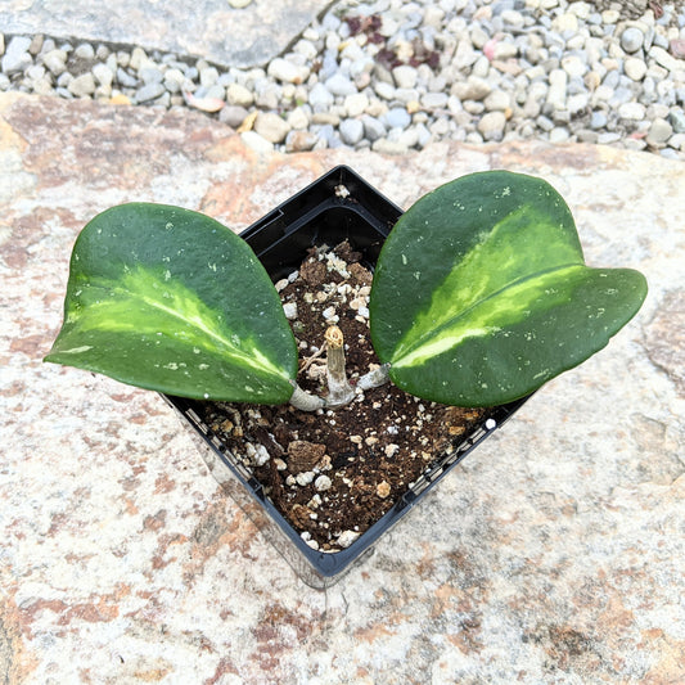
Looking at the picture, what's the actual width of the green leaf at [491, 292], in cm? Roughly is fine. 5
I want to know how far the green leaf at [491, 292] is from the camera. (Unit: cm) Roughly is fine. 26
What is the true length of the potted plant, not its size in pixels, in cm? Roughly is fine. 15
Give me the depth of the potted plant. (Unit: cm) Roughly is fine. 26
